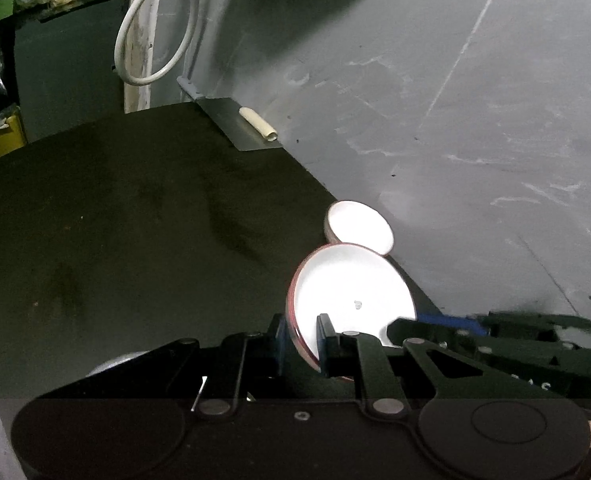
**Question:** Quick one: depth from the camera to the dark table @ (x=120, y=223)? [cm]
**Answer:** Around 28.7 centimetres.

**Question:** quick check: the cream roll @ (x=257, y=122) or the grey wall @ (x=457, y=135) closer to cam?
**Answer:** The grey wall.

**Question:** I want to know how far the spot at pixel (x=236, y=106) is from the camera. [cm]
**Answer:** Around 50.7 centimetres.

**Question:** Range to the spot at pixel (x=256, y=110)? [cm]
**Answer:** Around 48.7 centimetres.

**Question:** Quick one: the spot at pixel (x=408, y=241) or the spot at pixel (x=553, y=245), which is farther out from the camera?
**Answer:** The spot at pixel (x=408, y=241).

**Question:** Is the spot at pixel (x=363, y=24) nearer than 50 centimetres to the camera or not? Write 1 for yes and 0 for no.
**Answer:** 1

